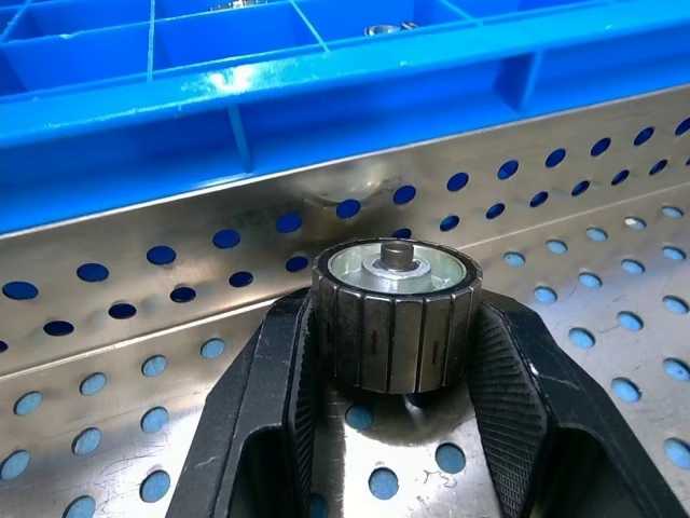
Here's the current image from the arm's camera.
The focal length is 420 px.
Input: What's the depth of the metal rollers at (396, 314) in this frame in centimetres? Just the number.
Output: 7.6
Input: How wide do my fingers need to spread to hold the metal rollers at (396, 314) in centimetres? Just the number.
Output: 3.0
